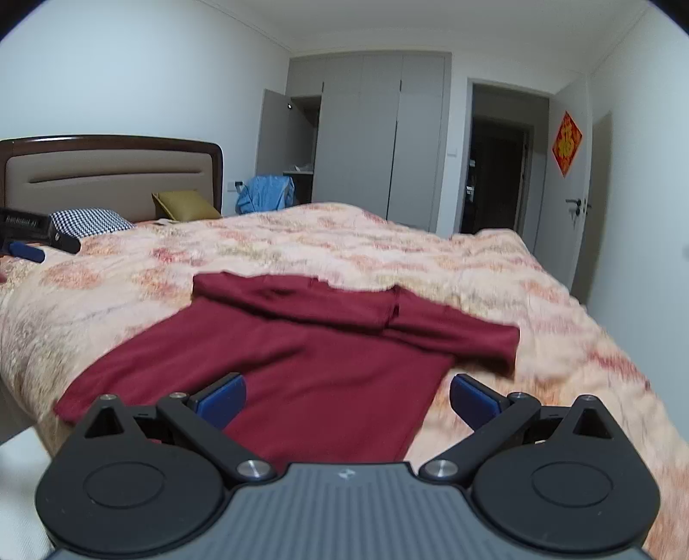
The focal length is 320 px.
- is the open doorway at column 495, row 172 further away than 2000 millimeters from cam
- Yes
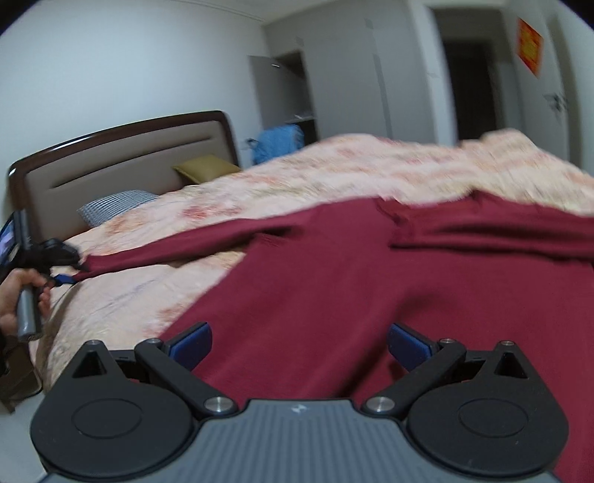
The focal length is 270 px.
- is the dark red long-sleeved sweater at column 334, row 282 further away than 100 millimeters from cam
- Yes
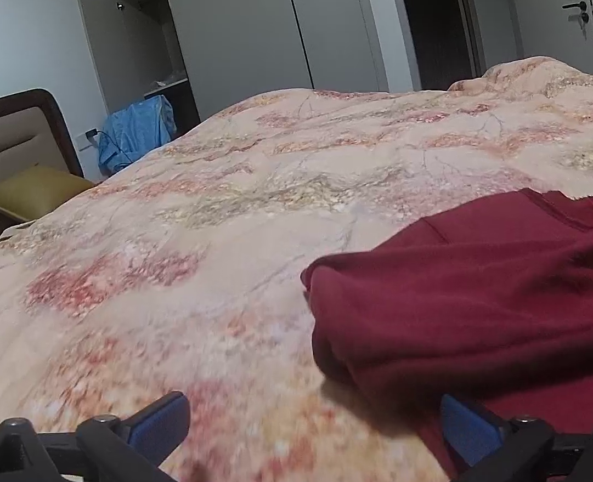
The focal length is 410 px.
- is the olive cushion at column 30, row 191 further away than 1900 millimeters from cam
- No
